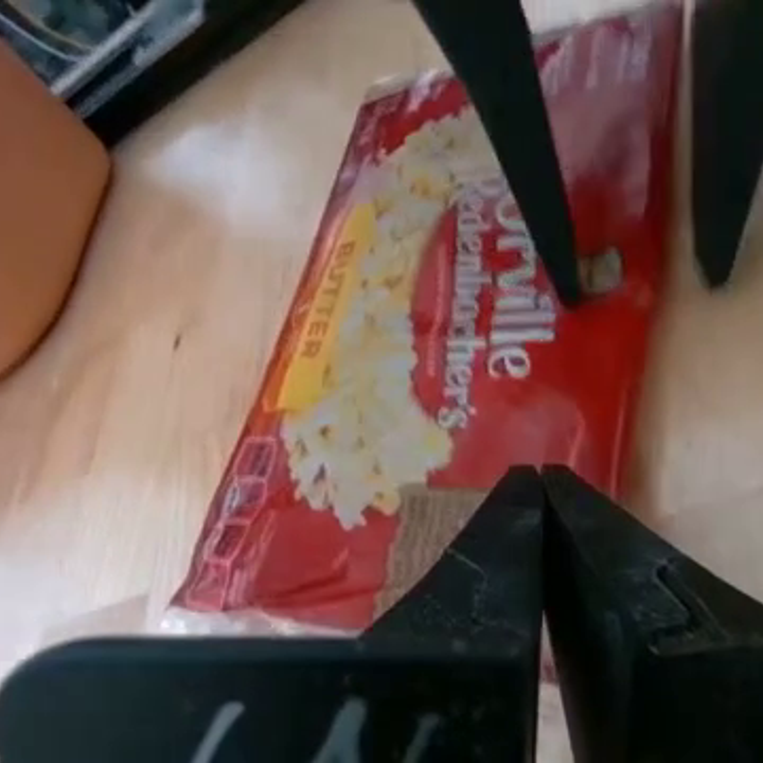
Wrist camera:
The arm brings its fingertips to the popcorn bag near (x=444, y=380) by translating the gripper two centimetres left, one centimetre up and three centimetres forward.
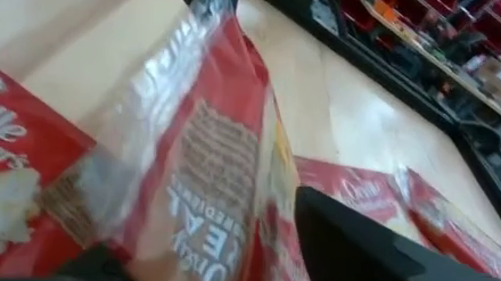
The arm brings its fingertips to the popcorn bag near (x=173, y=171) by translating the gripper two centimetres left, two centimetres up and two centimetres back.
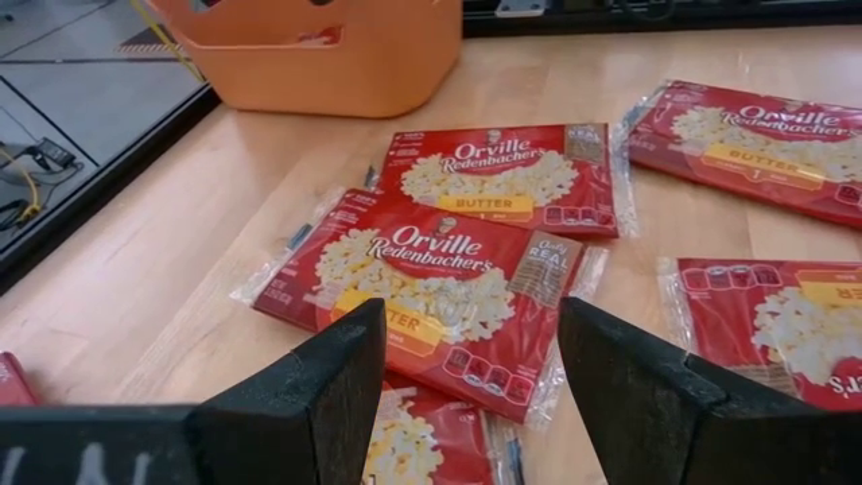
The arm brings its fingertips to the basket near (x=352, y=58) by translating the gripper eight centimetres left, eight centimetres up and twenty-nine centimetres forward.
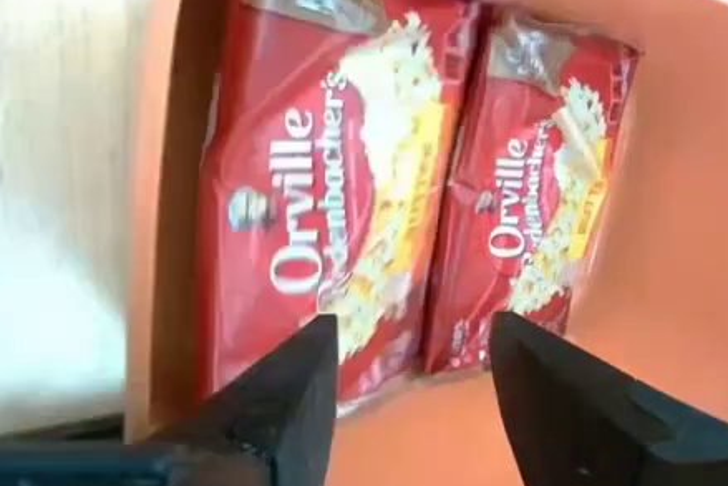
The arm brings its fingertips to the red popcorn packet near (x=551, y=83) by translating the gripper seven centimetres right, four centimetres up and thirteen centimetres forward.
